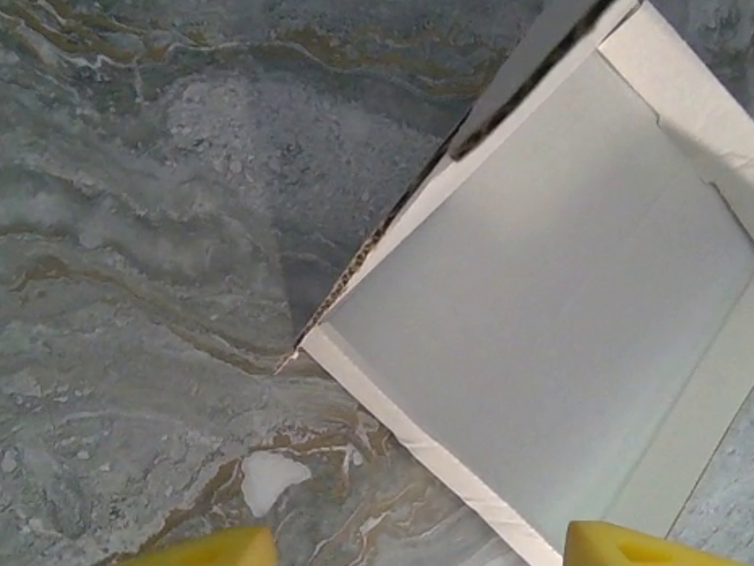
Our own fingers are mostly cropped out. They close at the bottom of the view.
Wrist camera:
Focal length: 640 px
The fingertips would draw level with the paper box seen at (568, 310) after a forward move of 16 cm.
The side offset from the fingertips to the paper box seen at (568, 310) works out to 6 cm right.
